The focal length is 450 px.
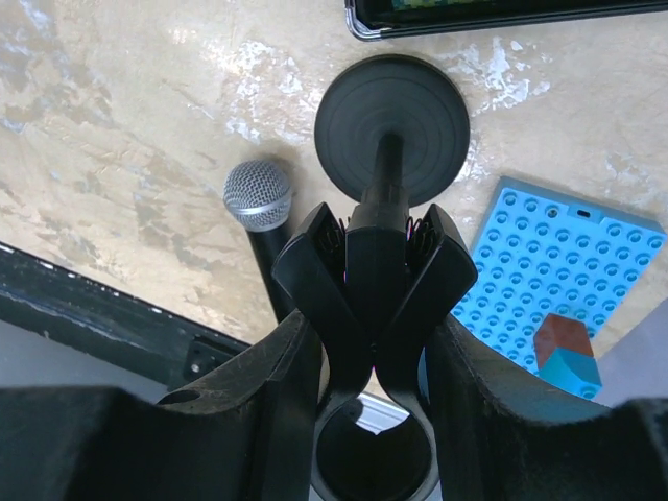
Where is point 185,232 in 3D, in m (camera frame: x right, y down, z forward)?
(-0.134, -0.016, 0.426)

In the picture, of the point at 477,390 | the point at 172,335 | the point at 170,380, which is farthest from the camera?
the point at 170,380

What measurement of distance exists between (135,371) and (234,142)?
1.072 feet

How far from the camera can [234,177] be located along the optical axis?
13.43 inches

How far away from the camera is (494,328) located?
0.39 meters

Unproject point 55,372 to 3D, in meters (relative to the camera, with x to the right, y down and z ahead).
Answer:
(-0.336, 0.148, 0.580)

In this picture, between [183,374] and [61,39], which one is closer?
[61,39]

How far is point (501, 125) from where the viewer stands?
0.31 metres

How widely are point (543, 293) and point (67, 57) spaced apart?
41.1 centimetres

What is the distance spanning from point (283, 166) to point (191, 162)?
0.256 feet

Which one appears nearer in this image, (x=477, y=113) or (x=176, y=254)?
(x=477, y=113)

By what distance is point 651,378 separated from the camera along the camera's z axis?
36.1 centimetres

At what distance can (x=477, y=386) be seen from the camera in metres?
0.08

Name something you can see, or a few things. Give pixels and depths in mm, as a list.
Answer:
- stand (392, 125): 310 mm

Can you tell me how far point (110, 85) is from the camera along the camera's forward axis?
36.2 centimetres

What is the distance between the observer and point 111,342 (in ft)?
1.73

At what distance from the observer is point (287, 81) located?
12.96 inches
